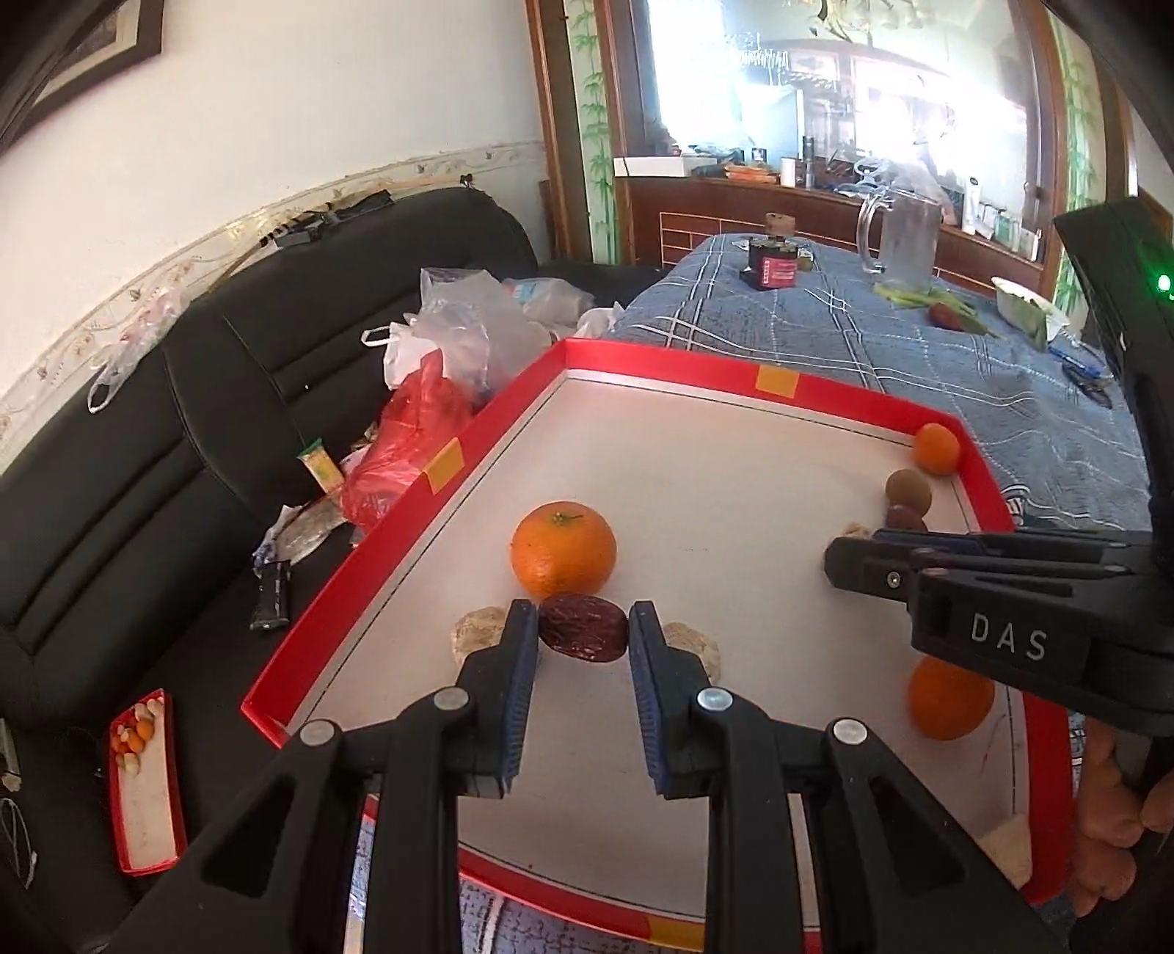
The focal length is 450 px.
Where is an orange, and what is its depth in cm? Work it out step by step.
Position in the image: (564, 548)
Edge pixels: (509, 554), (615, 544)
Size in the image = sqrt((615 - 509)^2 + (554 - 544)^2) = 106 px
Actual size: about 3.4 cm
Depth = focal length * actual size / size in the image = 450 * 3.4 / 106 = 14.4 cm
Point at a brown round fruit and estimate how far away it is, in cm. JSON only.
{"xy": [907, 488], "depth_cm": 17.0}
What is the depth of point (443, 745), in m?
0.065
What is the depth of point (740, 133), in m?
0.942
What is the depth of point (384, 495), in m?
0.561
